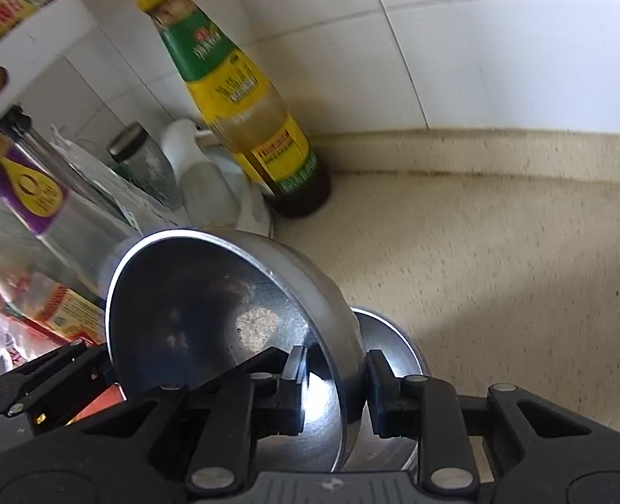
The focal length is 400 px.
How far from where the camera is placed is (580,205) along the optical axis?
0.949 ft

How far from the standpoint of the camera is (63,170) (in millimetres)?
316

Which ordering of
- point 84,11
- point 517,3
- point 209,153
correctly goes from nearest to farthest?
1. point 517,3
2. point 84,11
3. point 209,153

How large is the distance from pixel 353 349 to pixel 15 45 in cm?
28.9

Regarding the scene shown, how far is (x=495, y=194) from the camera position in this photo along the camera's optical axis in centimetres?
33.8

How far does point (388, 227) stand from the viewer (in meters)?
0.373

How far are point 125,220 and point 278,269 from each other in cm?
27.6

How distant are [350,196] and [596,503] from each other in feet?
1.278

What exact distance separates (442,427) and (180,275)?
12.1cm

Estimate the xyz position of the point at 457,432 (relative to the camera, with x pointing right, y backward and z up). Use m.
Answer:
(0.028, -0.069, -0.034)

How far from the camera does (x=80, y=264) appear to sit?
0.273 metres

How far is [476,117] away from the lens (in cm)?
32.4

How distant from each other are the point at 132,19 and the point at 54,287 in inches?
11.81

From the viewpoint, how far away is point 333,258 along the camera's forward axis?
381mm

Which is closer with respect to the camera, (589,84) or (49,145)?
(589,84)

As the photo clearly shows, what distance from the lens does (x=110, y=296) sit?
0.145 meters

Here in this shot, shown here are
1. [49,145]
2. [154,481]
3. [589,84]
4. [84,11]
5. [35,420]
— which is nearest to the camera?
[154,481]

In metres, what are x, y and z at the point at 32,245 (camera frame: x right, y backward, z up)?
(-0.233, -0.284, 0.007)

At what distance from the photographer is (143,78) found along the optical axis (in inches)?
17.94

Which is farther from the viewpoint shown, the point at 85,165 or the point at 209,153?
the point at 209,153

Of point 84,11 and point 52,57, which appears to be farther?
point 84,11

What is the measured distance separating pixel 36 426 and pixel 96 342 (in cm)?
22.4

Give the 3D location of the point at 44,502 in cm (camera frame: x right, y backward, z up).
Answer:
(-4.1, -4.3, -3.7)
